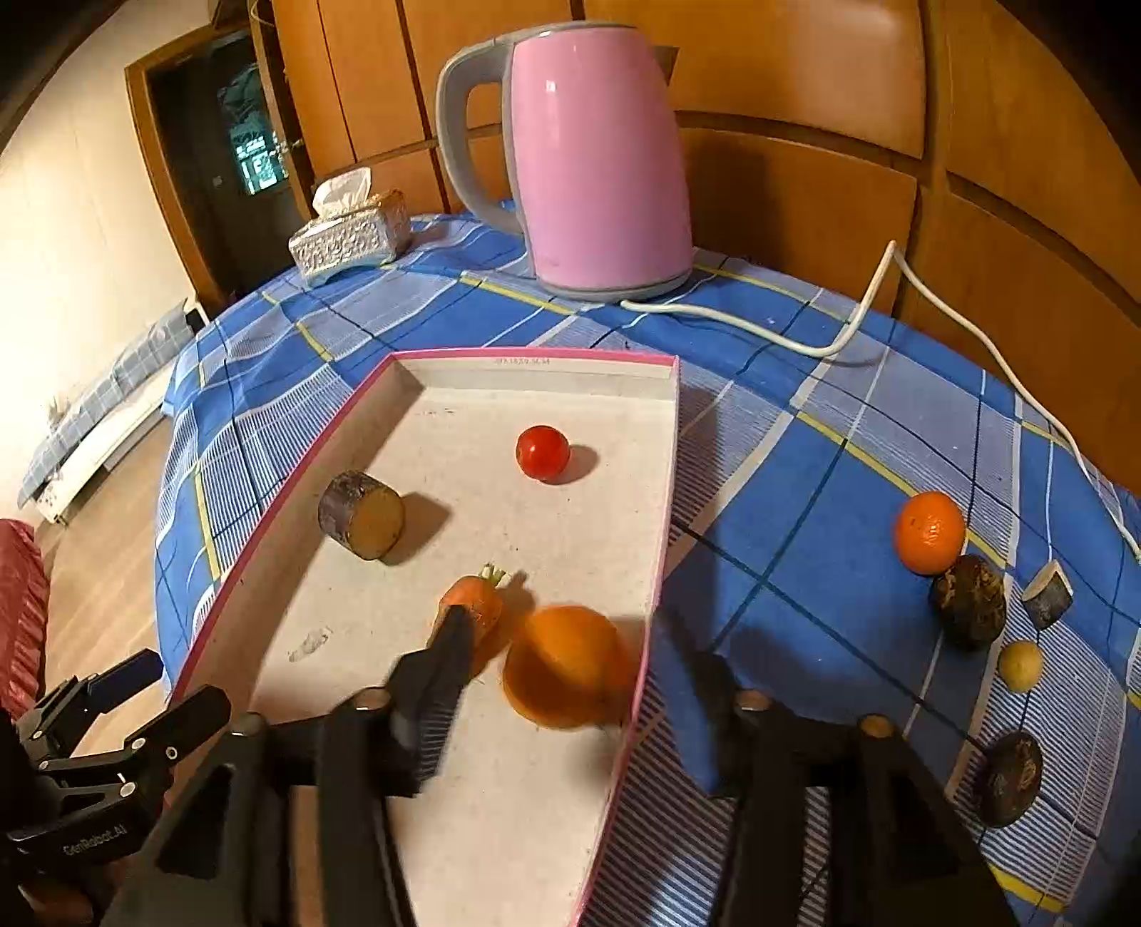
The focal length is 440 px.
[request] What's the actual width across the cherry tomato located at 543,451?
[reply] 2.6 cm
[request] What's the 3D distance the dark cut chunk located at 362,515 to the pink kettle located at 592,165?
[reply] 27.4 cm
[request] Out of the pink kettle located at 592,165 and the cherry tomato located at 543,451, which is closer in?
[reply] The cherry tomato
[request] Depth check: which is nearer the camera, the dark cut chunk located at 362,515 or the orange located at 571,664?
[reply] The orange
